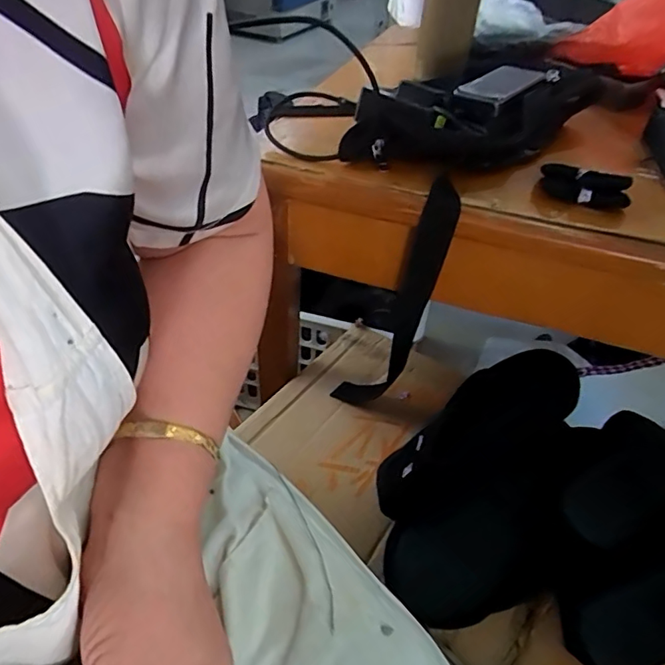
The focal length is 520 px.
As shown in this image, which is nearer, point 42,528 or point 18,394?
point 18,394

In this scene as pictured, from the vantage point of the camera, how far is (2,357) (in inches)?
6.31

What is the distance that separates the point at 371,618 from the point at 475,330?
2.732 ft

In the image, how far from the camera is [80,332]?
17.3 cm

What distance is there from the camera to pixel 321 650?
0.956 ft

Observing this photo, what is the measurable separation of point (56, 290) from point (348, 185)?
1.183 ft

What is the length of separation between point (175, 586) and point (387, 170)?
0.374m

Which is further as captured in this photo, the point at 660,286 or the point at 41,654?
the point at 660,286

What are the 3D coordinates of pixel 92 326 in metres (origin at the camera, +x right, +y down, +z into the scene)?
(-0.081, -0.002, 0.177)

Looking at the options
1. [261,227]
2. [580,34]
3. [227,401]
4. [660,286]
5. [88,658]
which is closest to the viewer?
[88,658]

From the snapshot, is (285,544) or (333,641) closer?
(333,641)

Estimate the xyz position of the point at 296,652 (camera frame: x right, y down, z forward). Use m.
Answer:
(-0.020, 0.179, 0.293)

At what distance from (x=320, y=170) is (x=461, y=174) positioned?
0.129 m

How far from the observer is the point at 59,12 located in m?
0.146

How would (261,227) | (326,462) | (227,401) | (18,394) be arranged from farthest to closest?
(326,462)
(261,227)
(227,401)
(18,394)

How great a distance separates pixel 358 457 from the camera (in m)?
0.589

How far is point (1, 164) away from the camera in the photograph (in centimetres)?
15.4

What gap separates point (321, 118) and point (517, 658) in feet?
1.923

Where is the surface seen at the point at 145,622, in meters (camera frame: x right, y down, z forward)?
(-0.080, 0.124, 0.225)

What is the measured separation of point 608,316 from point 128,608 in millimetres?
440

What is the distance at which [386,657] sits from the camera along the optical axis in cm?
29.1

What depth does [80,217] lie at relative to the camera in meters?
0.169

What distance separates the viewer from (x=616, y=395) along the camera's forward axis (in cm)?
94.0
